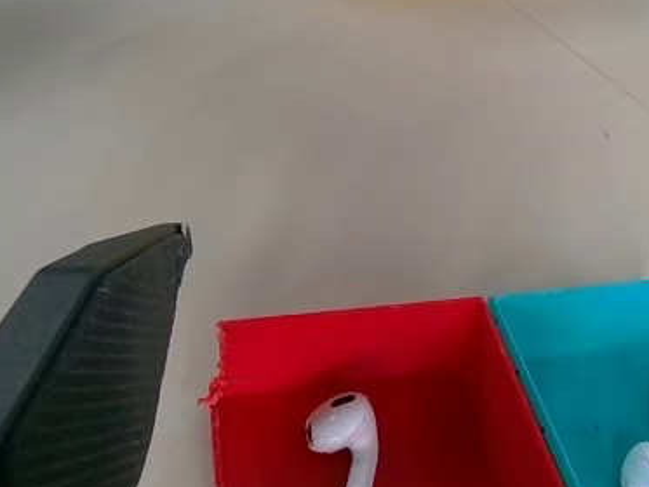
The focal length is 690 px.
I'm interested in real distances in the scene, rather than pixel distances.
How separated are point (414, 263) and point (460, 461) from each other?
78 mm

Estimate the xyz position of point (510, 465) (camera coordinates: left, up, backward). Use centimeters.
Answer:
(-5.0, -5.9, -18.2)

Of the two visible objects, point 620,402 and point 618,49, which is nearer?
point 620,402

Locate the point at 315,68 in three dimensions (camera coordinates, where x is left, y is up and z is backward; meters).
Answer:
(0.004, 0.087, -0.338)

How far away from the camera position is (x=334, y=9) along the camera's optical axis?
384 mm

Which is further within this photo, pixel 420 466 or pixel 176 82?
pixel 176 82

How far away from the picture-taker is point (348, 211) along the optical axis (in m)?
0.268

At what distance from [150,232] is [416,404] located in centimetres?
12.7

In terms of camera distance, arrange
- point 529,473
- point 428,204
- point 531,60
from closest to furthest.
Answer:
1. point 529,473
2. point 428,204
3. point 531,60

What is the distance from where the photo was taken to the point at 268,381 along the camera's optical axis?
19.9 cm

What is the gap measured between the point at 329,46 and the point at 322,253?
15.0cm

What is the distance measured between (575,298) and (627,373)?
0.123ft

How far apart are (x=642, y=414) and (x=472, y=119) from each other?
0.164 m

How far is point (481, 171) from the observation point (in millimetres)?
294

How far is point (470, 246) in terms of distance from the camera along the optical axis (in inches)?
10.28

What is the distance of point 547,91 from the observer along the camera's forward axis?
0.349 metres

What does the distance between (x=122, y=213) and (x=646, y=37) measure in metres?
0.335

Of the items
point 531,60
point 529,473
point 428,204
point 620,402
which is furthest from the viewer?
point 531,60

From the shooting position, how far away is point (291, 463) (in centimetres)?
19.4

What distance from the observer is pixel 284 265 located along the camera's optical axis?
0.245 m

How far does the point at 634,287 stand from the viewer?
8.05 inches

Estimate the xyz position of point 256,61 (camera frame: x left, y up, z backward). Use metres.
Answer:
(0.033, 0.089, -0.336)
